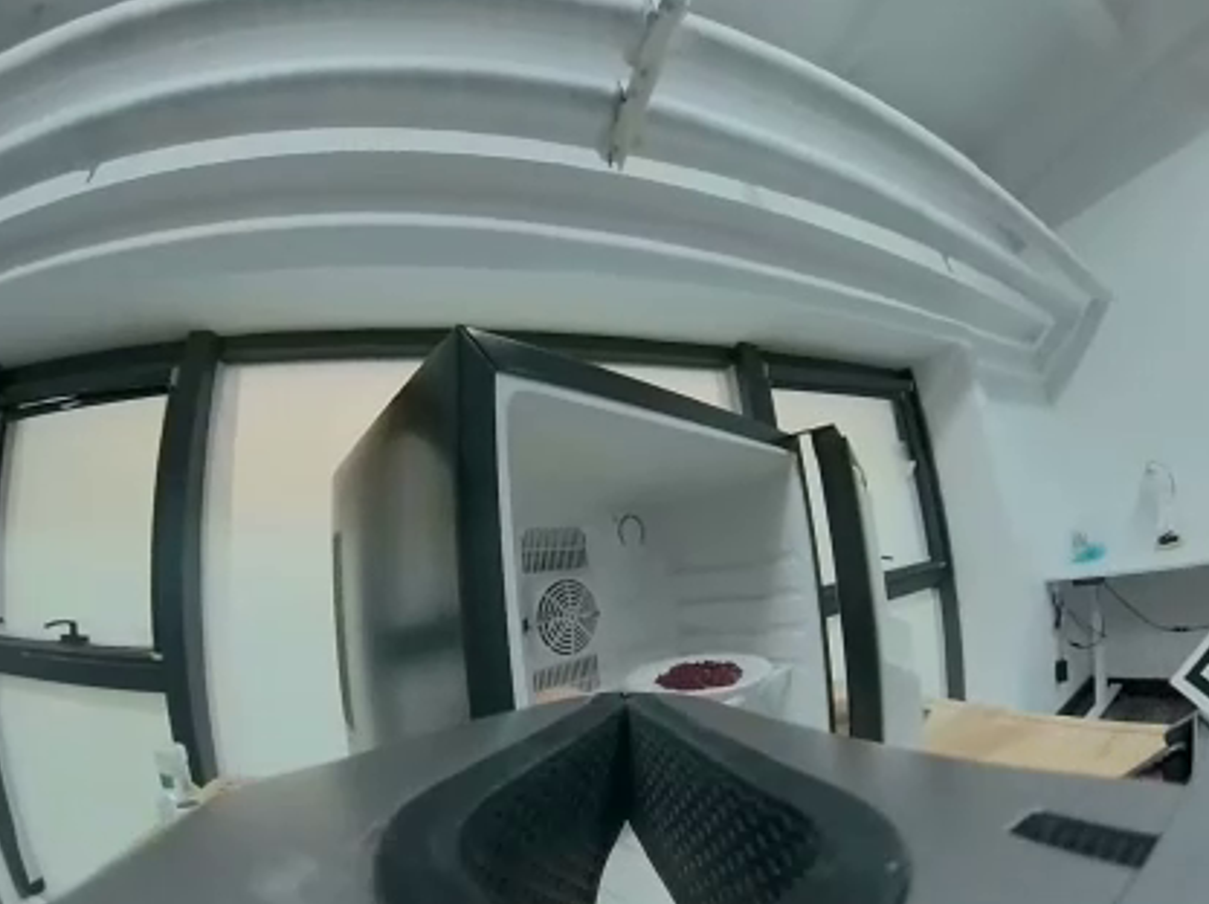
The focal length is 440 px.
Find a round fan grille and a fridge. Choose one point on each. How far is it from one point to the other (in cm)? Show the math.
Round fan grille: at (563, 615), depth ≈ 44.8 cm
Fridge: at (552, 528), depth ≈ 47.5 cm
Offset in the image plane ≈ 9.1 cm
Depth offset = 47.5 − 44.8 = 2.7 cm
Total distance = √(offset in the image plane² + depth offset²) = √(9.1² + 2.7²) = 9.5 cm
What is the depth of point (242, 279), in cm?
77.3
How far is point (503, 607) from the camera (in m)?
0.19
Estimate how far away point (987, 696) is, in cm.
135.2
